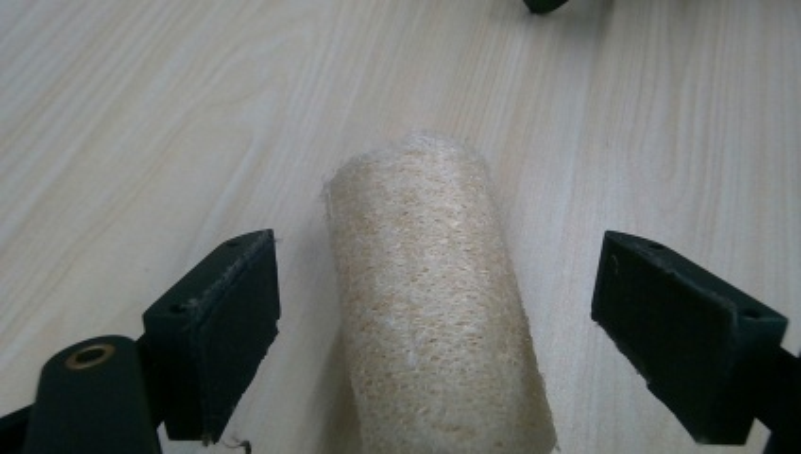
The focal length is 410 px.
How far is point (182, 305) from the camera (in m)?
0.06
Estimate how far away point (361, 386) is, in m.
0.10
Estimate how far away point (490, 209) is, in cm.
10.6
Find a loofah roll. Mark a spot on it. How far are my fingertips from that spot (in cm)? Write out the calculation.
Where the fingertips would meet: pixel (435, 254), depth ≈ 11.4 cm
Loofah roll: pixel (435, 313), depth ≈ 9.0 cm
Ahead = object depth - fingertip depth = 9.0 - 11.4 = -2.4 cm
Right of the fingertips ≈ -0.2 cm
Down from the fingertips ≈ 1.1 cm
Distance = √(ahead² + right² + down²) = √((-2.4)² + (-0.2)² + 1.1²) = 2.6 cm
